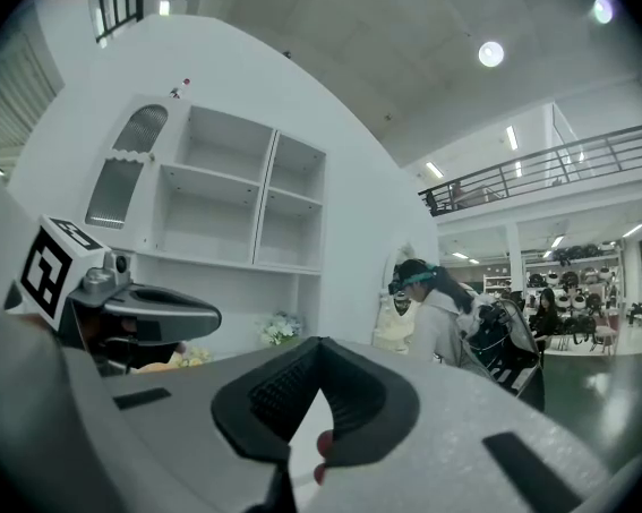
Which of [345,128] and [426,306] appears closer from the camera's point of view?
[426,306]

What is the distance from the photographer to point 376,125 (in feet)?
13.516

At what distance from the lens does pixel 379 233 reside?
133.3cm

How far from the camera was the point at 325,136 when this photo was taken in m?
1.128

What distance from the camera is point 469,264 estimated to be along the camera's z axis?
4766 mm

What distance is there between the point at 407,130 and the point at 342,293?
208.23 inches

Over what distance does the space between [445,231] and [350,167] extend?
340.9cm

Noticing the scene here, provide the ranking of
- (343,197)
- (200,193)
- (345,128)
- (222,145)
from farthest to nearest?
(345,128) > (343,197) > (222,145) > (200,193)

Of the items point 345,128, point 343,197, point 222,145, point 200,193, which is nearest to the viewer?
point 200,193

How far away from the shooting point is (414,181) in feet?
16.412

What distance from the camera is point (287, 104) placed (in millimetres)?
968

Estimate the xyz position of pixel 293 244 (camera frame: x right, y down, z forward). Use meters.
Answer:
(-0.151, -0.070, 0.941)

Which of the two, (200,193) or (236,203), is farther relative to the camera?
(236,203)

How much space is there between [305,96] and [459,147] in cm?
479.0

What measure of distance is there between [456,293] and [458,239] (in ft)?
12.716

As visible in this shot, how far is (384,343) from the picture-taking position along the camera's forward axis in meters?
1.112

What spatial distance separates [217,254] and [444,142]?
17.431ft

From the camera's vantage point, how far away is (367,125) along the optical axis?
4171 mm

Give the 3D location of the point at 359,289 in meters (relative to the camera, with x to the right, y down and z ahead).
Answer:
(0.267, 0.228, 1.159)

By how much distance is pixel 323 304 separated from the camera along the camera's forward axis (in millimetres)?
720

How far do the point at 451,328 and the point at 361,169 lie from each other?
1.266 meters

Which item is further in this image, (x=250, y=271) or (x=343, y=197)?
(x=343, y=197)

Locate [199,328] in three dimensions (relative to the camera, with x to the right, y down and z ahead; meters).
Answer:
(-0.106, 0.064, 0.125)
